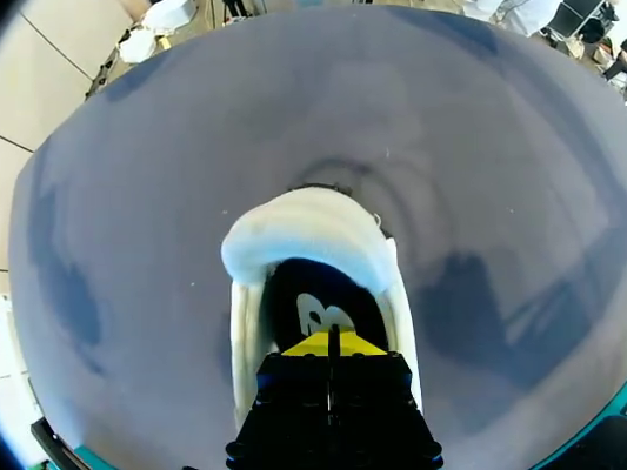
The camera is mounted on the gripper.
The camera's distance to the point at (520, 73) is greater than its distance to the dark insole at (311, 308) by 7 cm.
The camera's distance to the point at (191, 55) is greater than its distance to the point at (193, 240) by 3 cm.
The camera's distance to the point at (337, 71) is greater than its distance to the point at (501, 194) by 3 cm.
